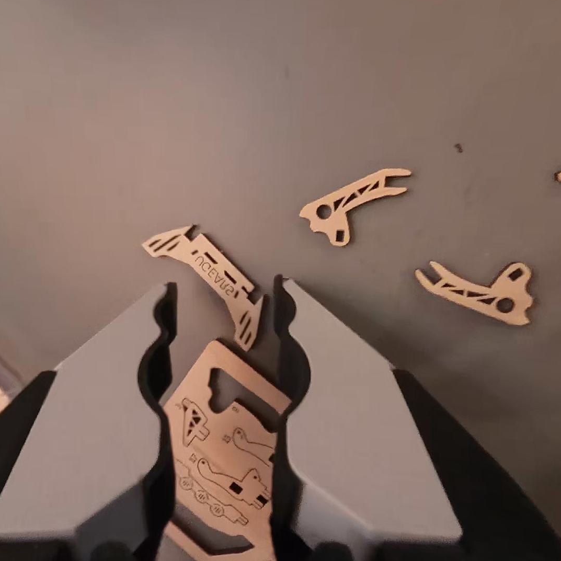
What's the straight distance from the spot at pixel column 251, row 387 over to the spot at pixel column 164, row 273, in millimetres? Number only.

57

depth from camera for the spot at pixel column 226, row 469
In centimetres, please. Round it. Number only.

16

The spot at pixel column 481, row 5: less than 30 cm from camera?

yes

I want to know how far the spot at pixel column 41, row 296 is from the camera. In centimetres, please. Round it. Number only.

18

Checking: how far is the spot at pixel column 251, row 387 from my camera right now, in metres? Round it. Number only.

0.16

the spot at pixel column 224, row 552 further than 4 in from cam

yes

